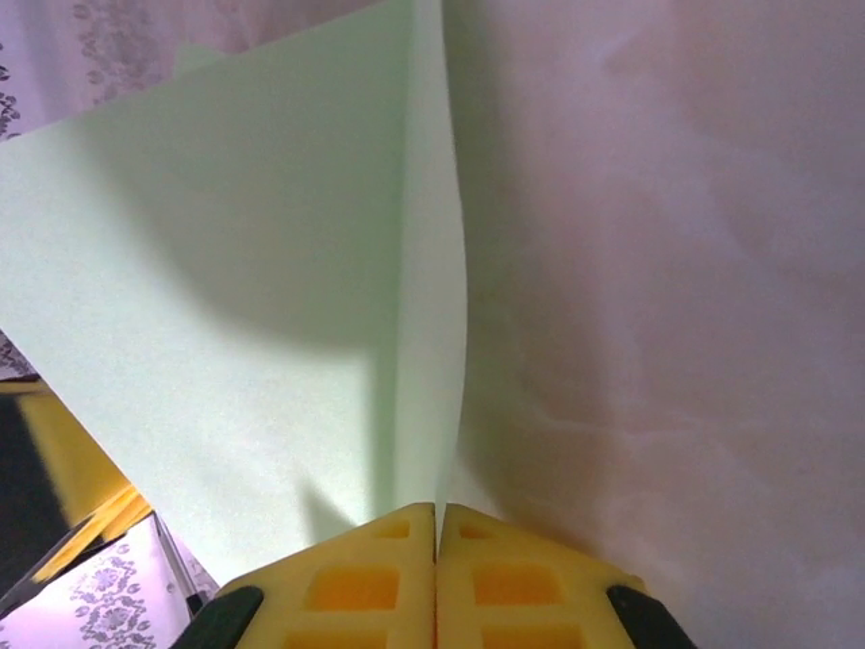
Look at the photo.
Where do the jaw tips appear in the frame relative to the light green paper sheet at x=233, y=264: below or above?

below

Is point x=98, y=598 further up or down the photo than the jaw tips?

down

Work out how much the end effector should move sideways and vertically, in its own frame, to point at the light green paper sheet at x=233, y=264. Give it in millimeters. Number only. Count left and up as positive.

(+41, +37)

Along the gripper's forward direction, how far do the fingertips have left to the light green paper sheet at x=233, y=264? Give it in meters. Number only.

0.035

